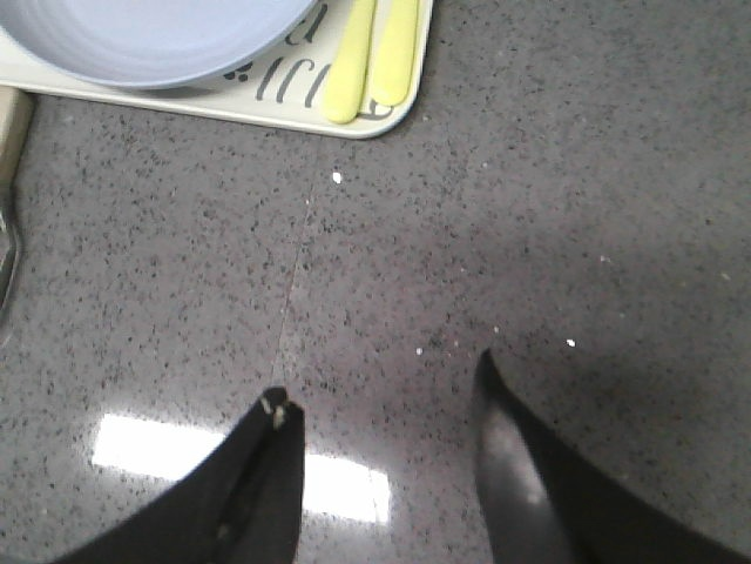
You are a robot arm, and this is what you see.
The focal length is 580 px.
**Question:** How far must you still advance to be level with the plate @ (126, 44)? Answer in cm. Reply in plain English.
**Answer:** 27.7 cm.

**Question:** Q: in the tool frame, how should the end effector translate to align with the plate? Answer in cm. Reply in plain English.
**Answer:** Just 15.3 cm left and 7.4 cm up.

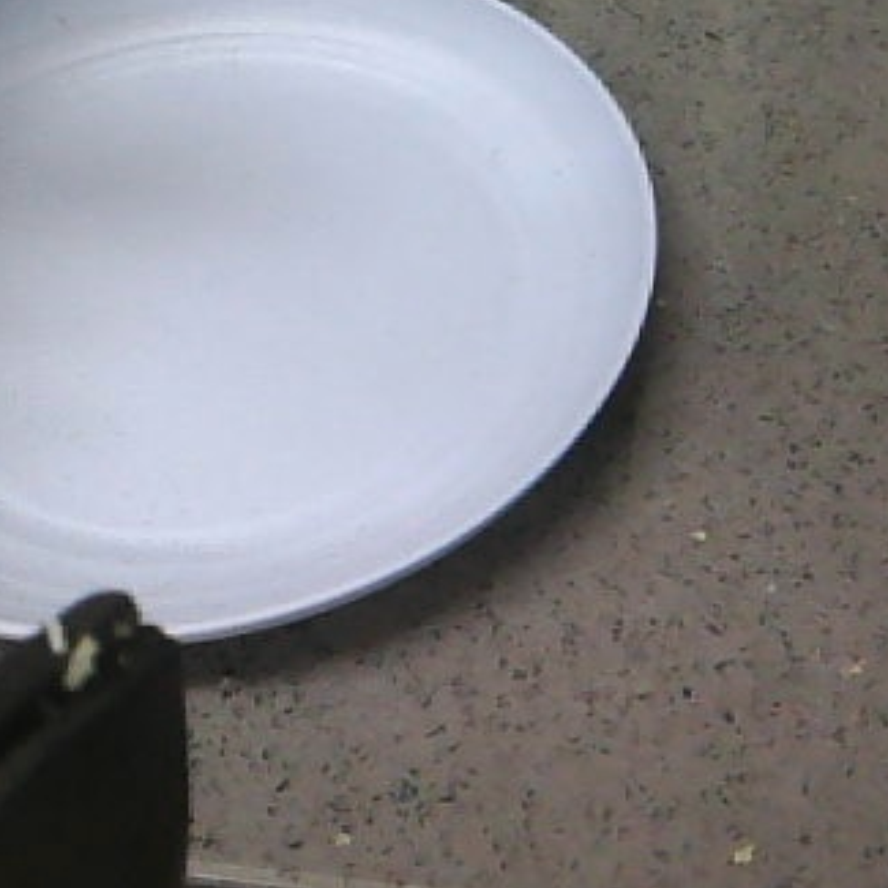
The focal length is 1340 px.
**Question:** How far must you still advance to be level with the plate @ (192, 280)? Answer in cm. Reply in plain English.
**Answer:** 23.9 cm.

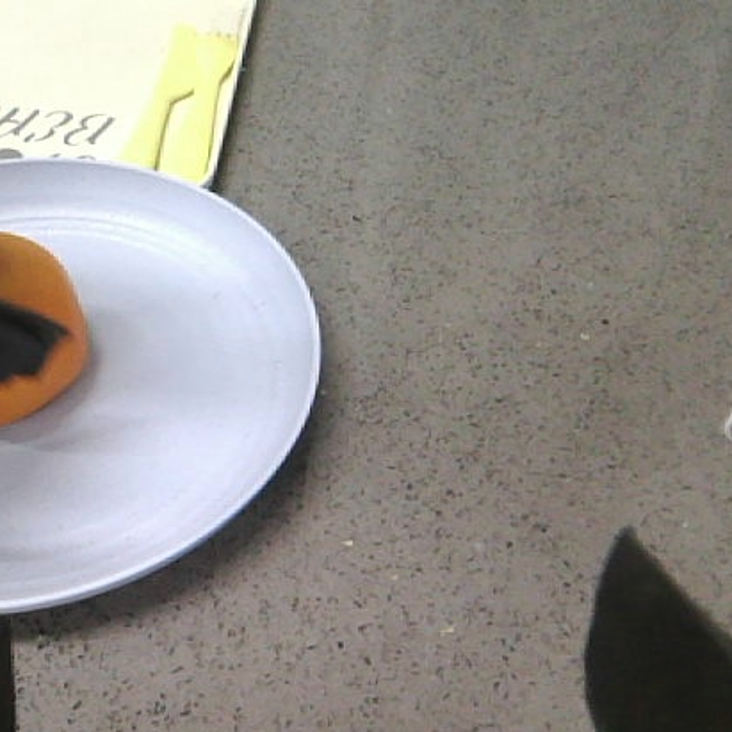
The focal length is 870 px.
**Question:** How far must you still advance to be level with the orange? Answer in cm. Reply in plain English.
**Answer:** 20.7 cm.

